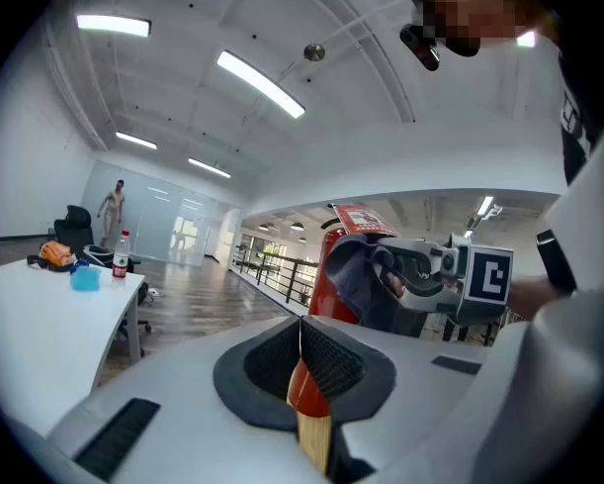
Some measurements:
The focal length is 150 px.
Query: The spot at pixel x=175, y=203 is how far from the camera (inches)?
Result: 146.0 inches
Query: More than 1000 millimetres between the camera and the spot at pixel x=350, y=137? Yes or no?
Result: Yes
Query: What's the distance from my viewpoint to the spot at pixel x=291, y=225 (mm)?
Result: 5806 millimetres
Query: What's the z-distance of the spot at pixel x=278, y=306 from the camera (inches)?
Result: 111.3 inches
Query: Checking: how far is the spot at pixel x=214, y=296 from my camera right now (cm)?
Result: 243.3 centimetres
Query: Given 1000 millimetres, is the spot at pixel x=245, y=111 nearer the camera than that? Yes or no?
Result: No
